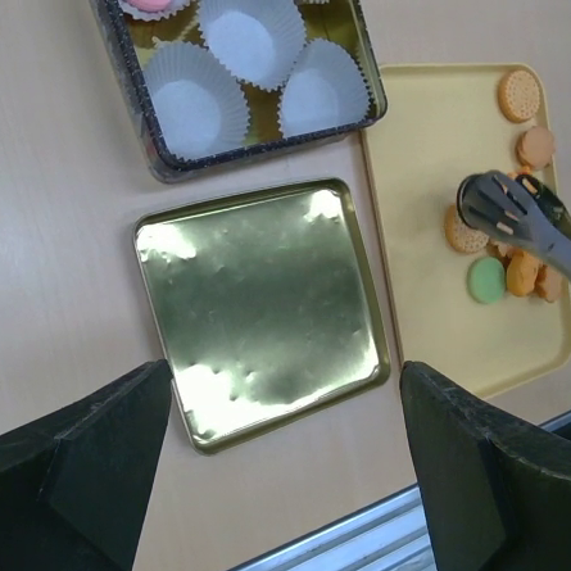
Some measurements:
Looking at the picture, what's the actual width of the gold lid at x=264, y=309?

approximately 17.7 cm

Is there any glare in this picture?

Yes, bright reflections show on the shiny metal surface near the middle.

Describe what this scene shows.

A shiny gold lid lies on a pale tabletop between two dark gripper fingers. Above it is a dark-sided tin with a gold interior holding paper baking cups, and to the right is a cream tray with cookies and other small round items. A dark grey utensil reaches in over the tray from the right edge.

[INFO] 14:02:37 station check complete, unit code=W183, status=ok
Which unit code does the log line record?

W183

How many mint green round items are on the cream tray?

Just one

